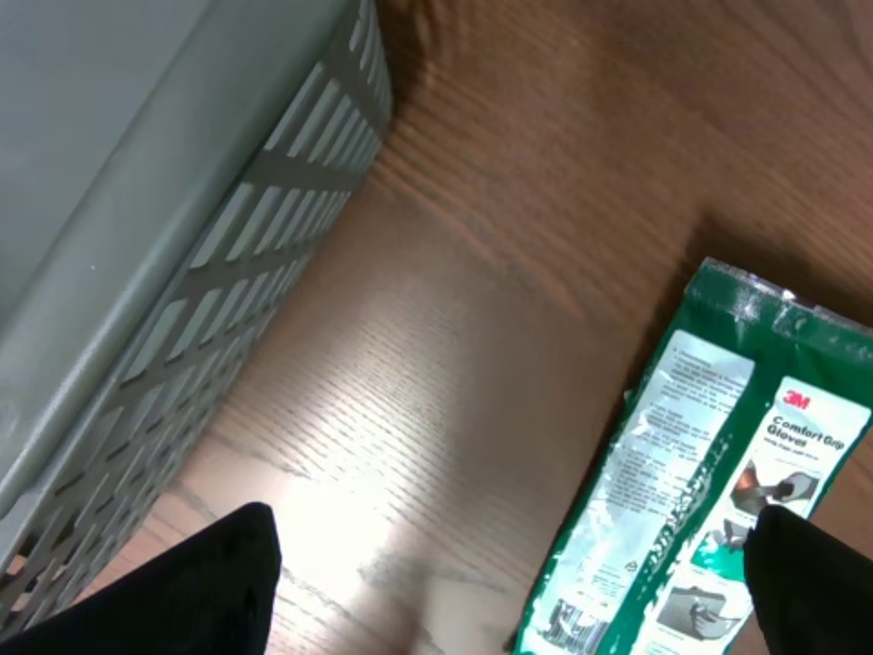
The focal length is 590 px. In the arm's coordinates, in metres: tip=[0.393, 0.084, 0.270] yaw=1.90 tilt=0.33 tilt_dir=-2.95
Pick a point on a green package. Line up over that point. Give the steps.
Green package: at (772, 379)
Spot straight below the gripper: (486, 323)
Gap right in the image ~ 0.166 m
Gap up in the image ~ -0.026 m
Image right, in the arm's axes = (cos(yaw), sin(yaw)) = (cos(1.90), sin(1.90)) = (-0.323, 0.946)
Image up, in the arm's axes = (-sin(yaw), cos(yaw)) = (-0.946, -0.323)
Move = gap right * image right + gap up * image up = 0.166 * (-0.323, 0.946) + (-0.026) * (-0.946, -0.323) = (-0.029, 0.165) m
Target = tip + move = (0.393, 0.084) + (-0.029, 0.165) = (0.364, 0.249) m
Length of the move = sqrt((-0.029)**2 + 0.165**2) = 0.168 m
Lined up to begin with (within 0.02 m)? 0.168 >= 0.02, so no
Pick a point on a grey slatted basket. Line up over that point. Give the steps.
Grey slatted basket: at (60, 524)
Spot straight below the gripper: (486, 323)
Gap right in the image ~ -0.141 m
Gap up in the image ~ -0.045 m
Image right, in the arm's axes = (cos(yaw), sin(yaw)) = (cos(1.90), sin(1.90)) = (-0.323, 0.946)
Image up, in the arm's axes = (-sin(yaw), cos(yaw)) = (-0.946, -0.323)
Move = gap right * image right + gap up * image up = -0.141 * (-0.323, 0.946) + (-0.045) * (-0.946, -0.323) = (0.088, -0.119) m
Target = tip + move = (0.393, 0.084) + (0.088, -0.119) = (0.481, -0.035) m
Length of the move = sqrt(0.088**2 + (-0.119)**2) = 0.148 m
Lined up to begin with (within 0.02 m)? 0.148 >= 0.02, so no
